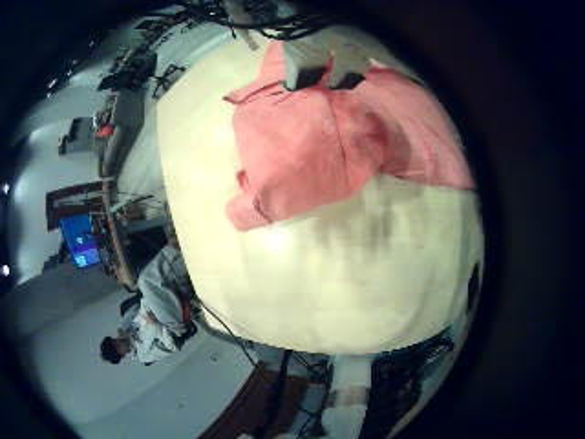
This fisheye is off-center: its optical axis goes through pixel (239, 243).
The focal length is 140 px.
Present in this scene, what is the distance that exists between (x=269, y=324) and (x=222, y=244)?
20.5 cm

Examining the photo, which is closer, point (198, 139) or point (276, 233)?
point (276, 233)

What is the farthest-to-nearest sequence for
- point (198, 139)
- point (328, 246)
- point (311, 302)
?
1. point (198, 139)
2. point (311, 302)
3. point (328, 246)

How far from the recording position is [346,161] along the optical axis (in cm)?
8.9

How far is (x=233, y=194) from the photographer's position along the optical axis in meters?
0.230

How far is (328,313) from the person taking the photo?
7.65 inches

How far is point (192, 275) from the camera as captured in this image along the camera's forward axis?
36.7 cm

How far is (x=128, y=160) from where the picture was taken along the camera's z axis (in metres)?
2.116

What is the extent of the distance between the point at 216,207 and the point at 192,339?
215.4 cm

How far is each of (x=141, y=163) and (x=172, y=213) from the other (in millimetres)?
2451

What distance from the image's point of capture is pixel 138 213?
212.2 cm

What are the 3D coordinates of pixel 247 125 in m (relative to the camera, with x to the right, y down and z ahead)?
(0.007, -0.106, 0.099)

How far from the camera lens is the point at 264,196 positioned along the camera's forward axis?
0.310ft

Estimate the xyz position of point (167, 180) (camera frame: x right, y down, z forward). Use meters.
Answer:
(-0.193, -0.169, 0.320)

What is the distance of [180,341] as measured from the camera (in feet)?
3.242

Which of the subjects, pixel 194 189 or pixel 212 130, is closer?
pixel 212 130

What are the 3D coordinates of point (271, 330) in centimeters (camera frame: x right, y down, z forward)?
(7.2, 19.6, 27.2)

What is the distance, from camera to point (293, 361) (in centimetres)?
48.4

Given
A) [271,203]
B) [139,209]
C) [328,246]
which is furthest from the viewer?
[139,209]

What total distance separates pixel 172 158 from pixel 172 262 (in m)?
0.809

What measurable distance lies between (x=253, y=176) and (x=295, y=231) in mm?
125

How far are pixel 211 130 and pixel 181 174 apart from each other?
0.121 metres
